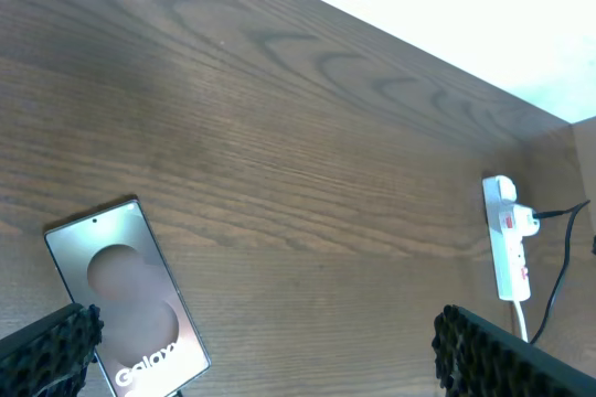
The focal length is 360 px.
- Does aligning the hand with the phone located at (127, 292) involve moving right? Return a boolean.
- false
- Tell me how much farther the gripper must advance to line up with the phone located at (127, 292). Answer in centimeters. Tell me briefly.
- Roughly 15.8 centimetres ahead of the tips.
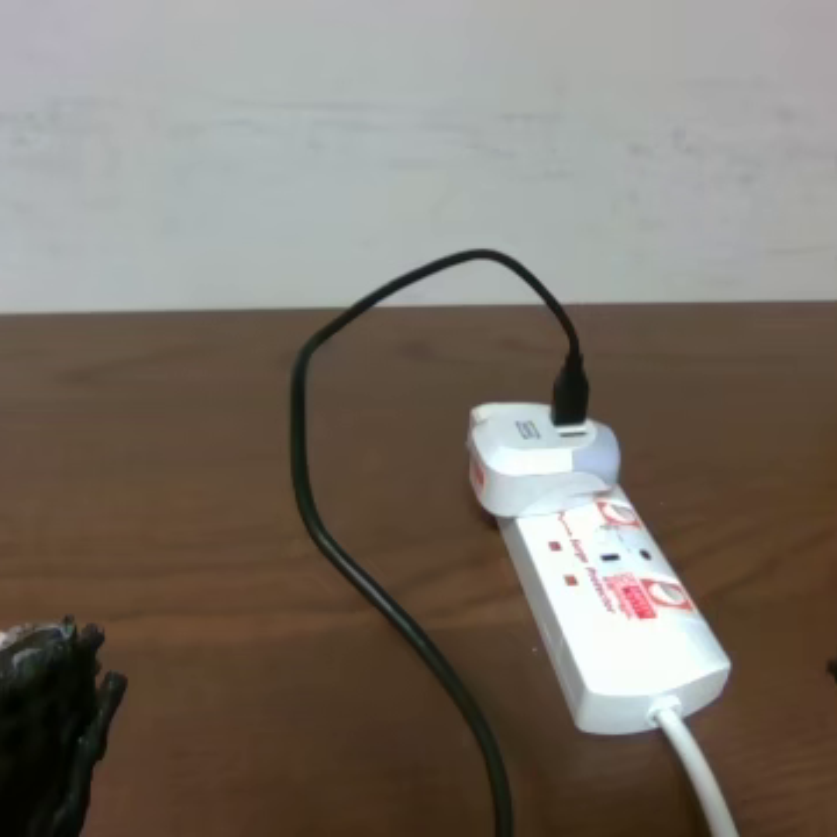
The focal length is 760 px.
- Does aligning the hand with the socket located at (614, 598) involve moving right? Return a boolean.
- true
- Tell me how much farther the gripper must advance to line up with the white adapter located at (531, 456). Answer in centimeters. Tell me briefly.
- Roughly 23.5 centimetres ahead of the tips.
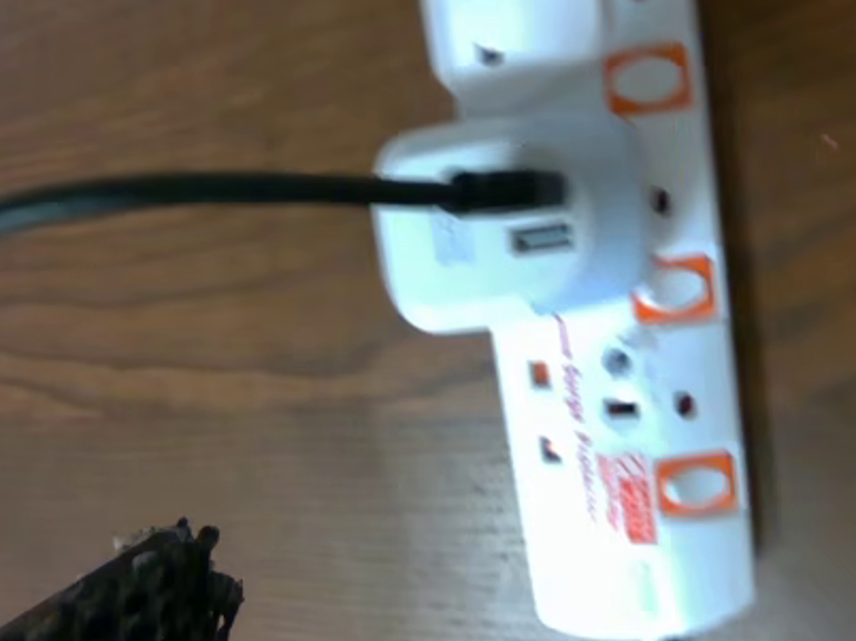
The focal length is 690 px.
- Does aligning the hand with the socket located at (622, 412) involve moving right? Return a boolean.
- true
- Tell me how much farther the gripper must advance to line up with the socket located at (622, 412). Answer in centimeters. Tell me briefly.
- Roughly 9.1 centimetres ahead of the tips.
